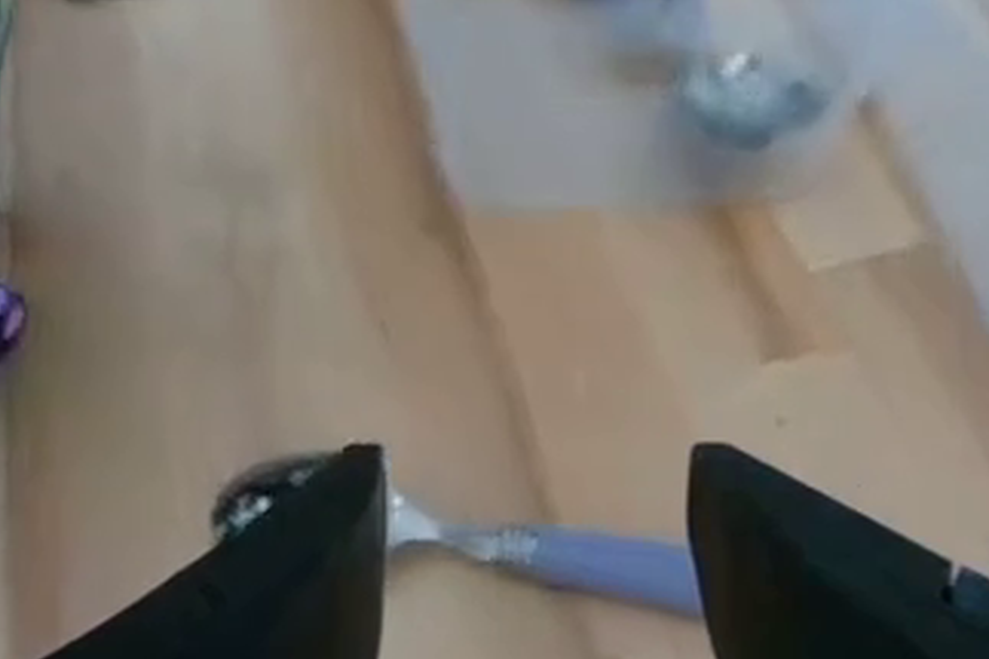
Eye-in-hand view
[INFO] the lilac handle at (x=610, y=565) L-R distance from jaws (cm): 2.7 right
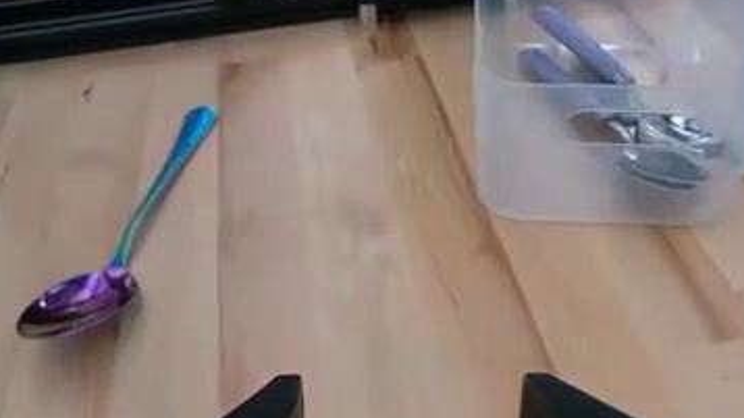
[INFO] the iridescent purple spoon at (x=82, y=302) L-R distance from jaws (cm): 13.3 left
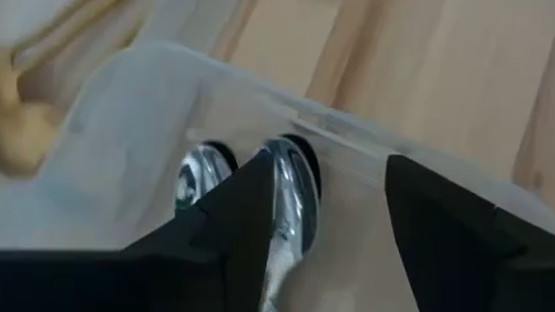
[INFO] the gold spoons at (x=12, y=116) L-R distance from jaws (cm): 15.0 left
